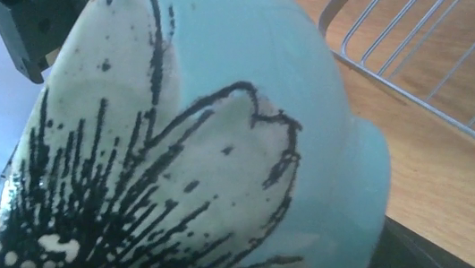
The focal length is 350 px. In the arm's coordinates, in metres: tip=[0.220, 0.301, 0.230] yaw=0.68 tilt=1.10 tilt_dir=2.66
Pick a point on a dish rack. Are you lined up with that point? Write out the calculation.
Dish rack: pixel (425, 14)
Going straight down, the gripper lands at: (200, 226)
Gap right in the picture ≈ 0.073 m
Gap up in the picture ≈ 0.188 m
Picture right, in the arm's axes = (cos(yaw), sin(yaw)) = (cos(0.68), sin(0.68)) = (0.778, 0.629)
Picture up, in the arm's axes = (-sin(yaw), cos(yaw)) = (-0.629, 0.778)
Move = gap right × picture right + gap up × picture up = 0.073 × (0.778, 0.629) + 0.188 × (-0.629, 0.778) = (-0.061, 0.192) m
Goal = tip + move = (0.220, 0.301) + (-0.061, 0.192) = (0.159, 0.493) m
Distance to move = √((-0.061)² + 0.192²) = 0.201 m
Lined up (within 0.02 m)? 0.201 ≥ 0.02, so no
